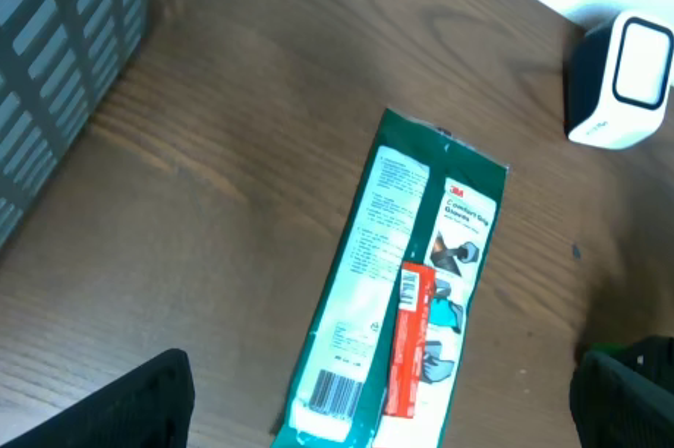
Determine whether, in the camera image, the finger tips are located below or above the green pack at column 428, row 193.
Below.
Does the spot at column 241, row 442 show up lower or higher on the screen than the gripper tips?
Lower.
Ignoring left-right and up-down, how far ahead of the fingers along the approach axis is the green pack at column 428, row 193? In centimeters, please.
32.3
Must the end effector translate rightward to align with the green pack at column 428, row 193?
Yep.
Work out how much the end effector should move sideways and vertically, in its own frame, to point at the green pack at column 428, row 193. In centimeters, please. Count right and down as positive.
4.5, 10.7
